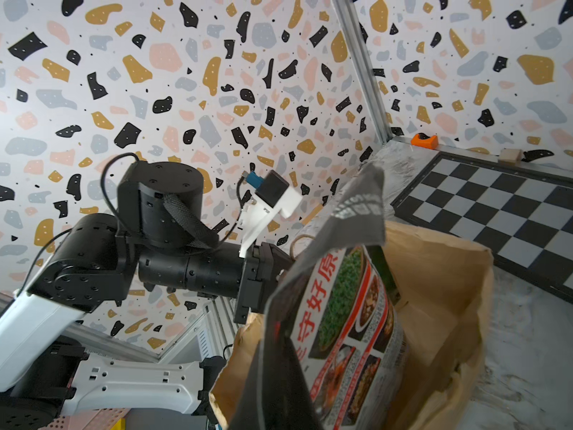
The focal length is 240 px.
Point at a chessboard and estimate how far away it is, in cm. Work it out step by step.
Pixel: (532, 230)
Endpoints: (505, 270), (549, 181)
Size in pixels = sqrt((549 - 505)^2 + (270 - 181)^2) = 99 px
Actual size ≈ 16.9 cm
Distance from the camera = focal length * actual size / size in pixels = 240 * 16.9 / 99 = 41.0 cm
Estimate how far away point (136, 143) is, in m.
0.543
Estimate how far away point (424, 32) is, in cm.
50.6
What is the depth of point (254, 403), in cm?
6.3
